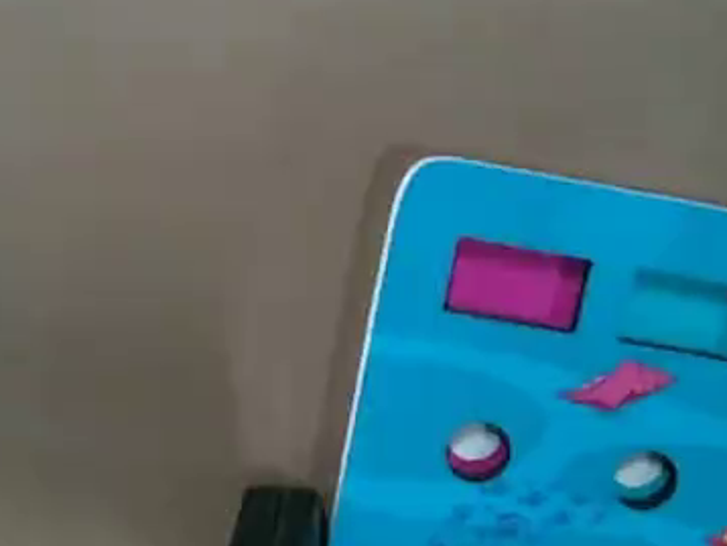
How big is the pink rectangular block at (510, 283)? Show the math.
Actual size ≈ 2.5 cm
Opposite edges: (451, 273), (581, 296)
Size in the image = √((581 − 451)² + (296 − 273)²) = 132 px
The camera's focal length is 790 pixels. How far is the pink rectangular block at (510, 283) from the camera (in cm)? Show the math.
Depth = focal length × actual size ÷ size in the image = 790 × 2.5 ÷ 132 = 15.0 cm
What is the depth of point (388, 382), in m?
0.15
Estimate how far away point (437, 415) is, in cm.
14.9
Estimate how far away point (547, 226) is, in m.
0.14
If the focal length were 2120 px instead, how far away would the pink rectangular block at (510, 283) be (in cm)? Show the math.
Depth = focal length × actual size ÷ size in the image = 2120 × 2.5 ÷ 132 = 40.2 cm
